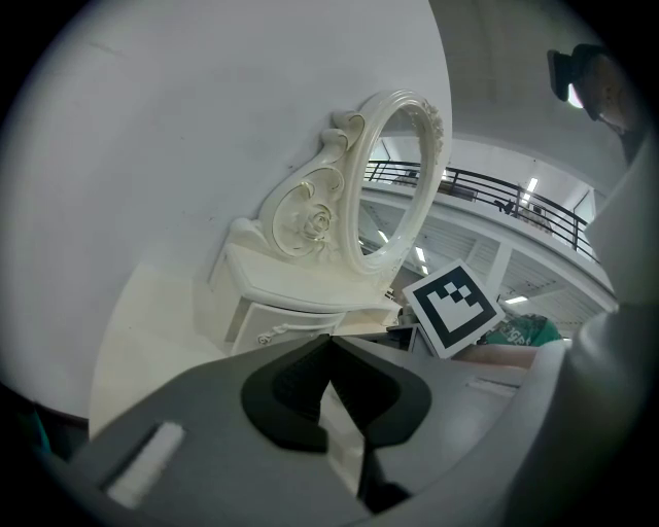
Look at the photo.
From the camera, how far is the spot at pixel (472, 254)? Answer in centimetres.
Depth: 264.8 centimetres.
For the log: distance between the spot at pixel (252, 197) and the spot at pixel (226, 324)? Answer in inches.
Best guess: 7.8 inches.
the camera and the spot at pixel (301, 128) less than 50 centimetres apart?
Yes
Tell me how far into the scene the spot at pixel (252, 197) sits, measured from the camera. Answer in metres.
Depth: 0.234 metres.
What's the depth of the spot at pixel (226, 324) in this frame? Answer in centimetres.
Somewhere near 15.8 centimetres.
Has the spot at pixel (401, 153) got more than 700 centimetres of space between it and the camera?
No
